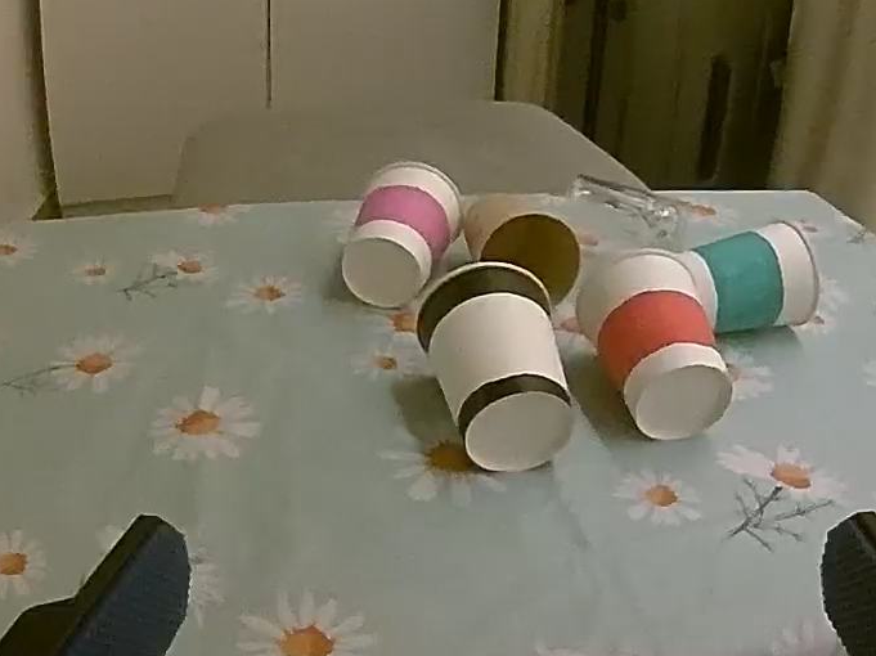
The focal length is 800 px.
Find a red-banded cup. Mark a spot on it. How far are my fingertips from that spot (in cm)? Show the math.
Where the fingertips would meet: at (510, 512), depth ≈ 13.1 cm
Red-banded cup: at (638, 304), depth ≈ 42.1 cm
Ahead = object depth - fingertip depth = 42.1 - 13.1 = 29.0 cm
Right of the fingertips ≈ 6.8 cm
Down from the fingertips ≈ -3.5 cm
Distance = sqrt(ahead^2 + right^2 + down^2) = sqrt(29.0^2 + 6.8^2 + (-3.5)^2) = 30.0 cm
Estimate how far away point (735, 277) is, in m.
0.484
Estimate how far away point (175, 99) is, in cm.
154.9
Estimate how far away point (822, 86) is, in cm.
124.0
